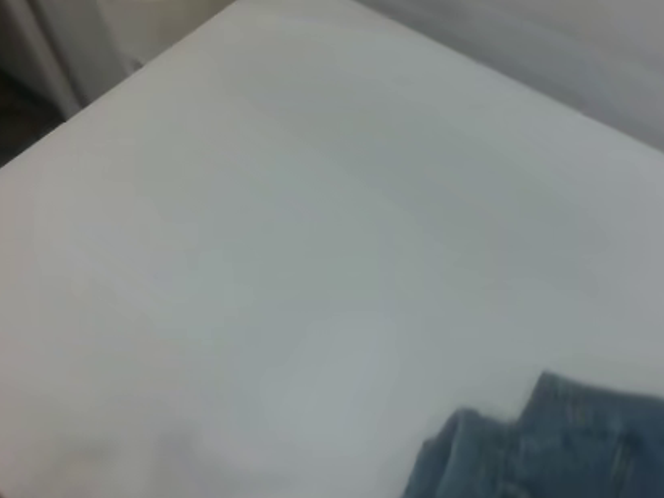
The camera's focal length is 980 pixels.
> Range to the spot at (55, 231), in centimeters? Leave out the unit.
94.6
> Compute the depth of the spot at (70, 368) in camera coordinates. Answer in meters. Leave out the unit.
0.837
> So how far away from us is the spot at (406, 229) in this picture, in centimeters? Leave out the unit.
86.5
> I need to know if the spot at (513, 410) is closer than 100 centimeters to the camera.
Yes
